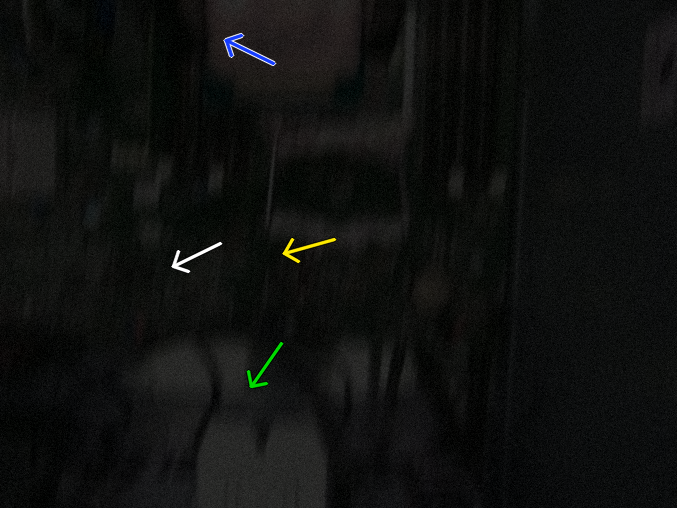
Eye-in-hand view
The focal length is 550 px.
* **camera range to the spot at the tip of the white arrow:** 275 mm
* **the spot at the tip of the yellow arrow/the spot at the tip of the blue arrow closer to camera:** the spot at the tip of the blue arrow
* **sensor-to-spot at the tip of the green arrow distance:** 297 mm
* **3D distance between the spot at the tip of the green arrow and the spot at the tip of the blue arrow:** 197 mm
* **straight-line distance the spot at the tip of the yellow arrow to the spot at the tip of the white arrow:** 56 mm
